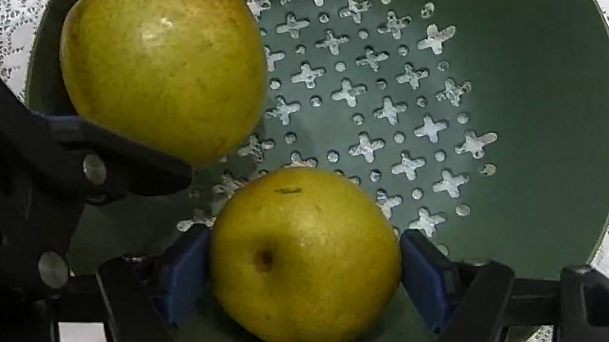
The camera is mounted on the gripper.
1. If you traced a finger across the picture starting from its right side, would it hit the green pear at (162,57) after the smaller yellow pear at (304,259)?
yes
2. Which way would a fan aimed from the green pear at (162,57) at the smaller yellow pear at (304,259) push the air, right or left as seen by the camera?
right
